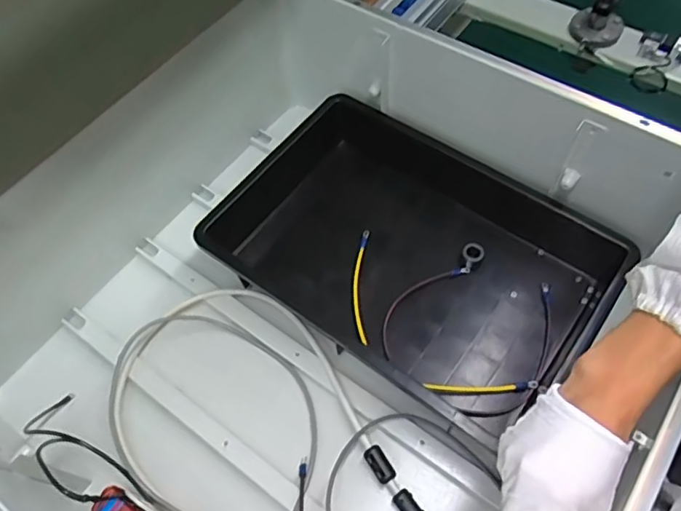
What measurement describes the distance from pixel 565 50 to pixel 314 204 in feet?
2.489

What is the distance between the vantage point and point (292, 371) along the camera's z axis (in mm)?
670

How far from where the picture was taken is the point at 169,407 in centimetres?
65.0

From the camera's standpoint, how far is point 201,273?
73.7 centimetres

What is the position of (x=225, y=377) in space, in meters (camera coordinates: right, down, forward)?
(-0.138, 0.145, 0.672)

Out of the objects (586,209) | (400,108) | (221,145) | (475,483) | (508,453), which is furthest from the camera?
(221,145)

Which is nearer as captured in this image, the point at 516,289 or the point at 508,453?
the point at 508,453

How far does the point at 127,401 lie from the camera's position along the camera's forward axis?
0.654 meters

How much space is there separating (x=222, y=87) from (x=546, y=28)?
763mm

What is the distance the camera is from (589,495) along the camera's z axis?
374mm

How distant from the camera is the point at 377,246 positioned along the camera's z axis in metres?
0.722

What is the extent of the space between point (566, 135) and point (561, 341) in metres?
0.236

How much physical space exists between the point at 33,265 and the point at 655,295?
66.2 centimetres

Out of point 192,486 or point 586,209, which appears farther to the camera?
point 586,209

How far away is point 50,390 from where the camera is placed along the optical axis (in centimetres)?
67.3

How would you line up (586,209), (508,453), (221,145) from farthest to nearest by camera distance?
(221,145)
(586,209)
(508,453)

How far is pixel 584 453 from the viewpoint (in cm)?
38.6

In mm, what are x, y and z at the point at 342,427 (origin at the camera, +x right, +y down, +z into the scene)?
(2, 193, 630)

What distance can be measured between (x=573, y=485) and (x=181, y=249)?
558 millimetres

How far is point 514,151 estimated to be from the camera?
0.687m

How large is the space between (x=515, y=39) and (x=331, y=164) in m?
0.713

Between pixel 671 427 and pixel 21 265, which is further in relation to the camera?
pixel 21 265

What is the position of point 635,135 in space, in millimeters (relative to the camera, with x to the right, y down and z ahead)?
(294, -120, 561)
